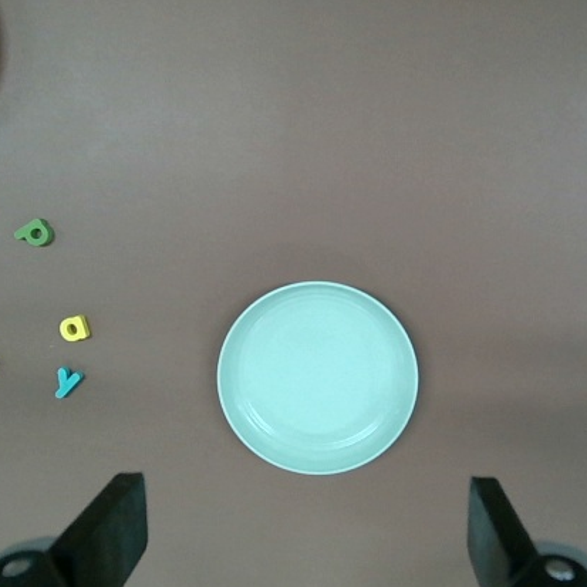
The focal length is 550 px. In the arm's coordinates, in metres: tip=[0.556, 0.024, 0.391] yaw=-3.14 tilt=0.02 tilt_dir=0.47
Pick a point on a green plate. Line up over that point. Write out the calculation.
Green plate: pixel (317, 377)
Going straight down, the gripper lands at: (342, 300)
Error right in the picture: about -0.027 m
Error up in the picture: about -0.080 m
Picture right, in the arm's axes = (cos(yaw), sin(yaw)) = (cos(-3.14), sin(-3.14)) = (-1.000, -0.002)
Picture up, in the arm's axes = (-sin(yaw), cos(yaw)) = (0.002, -1.000)
Move = error right * picture right + error up * picture up = -0.027 * (-1.000, -0.002) + (-0.080) * (0.002, -1.000) = (0.027, 0.080) m
Goal = tip + move = (0.556, 0.024) + (0.027, 0.080) = (0.583, 0.104) m
Distance to move = sqrt(0.027^2 + 0.080^2) = 0.084 m
Lined up already (within 0.02 m)? 0.084 >= 0.02, so no
